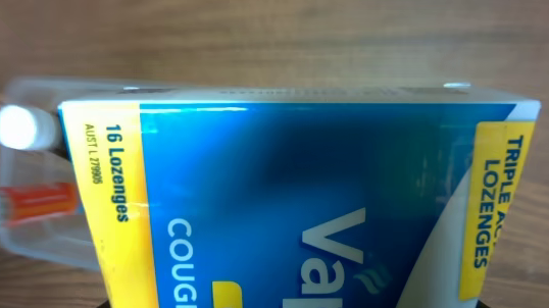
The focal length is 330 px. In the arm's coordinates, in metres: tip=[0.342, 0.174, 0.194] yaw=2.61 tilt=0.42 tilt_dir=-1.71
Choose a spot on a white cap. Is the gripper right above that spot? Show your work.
White cap: at (26, 125)
Spot straight below the gripper: (291, 290)
Gap right in the image: about -0.198 m
Gap up in the image: about 0.058 m
Image right, in the arm's axes = (cos(yaw), sin(yaw)) = (cos(2.61), sin(2.61)) = (-0.862, 0.507)
Image up, in the arm's axes = (-sin(yaw), cos(yaw)) = (-0.507, -0.862)
Move = gap right * image right + gap up * image up = -0.198 * (-0.862, 0.507) + 0.058 * (-0.507, -0.862) = (0.141, -0.150) m
Target = tip + move = (0.342, 0.174) + (0.141, -0.150) = (0.483, 0.024) m
Distance to move = sqrt(0.141^2 + (-0.150)^2) = 0.206 m
Lined up (within 0.02 m)? 0.206 >= 0.02, so no
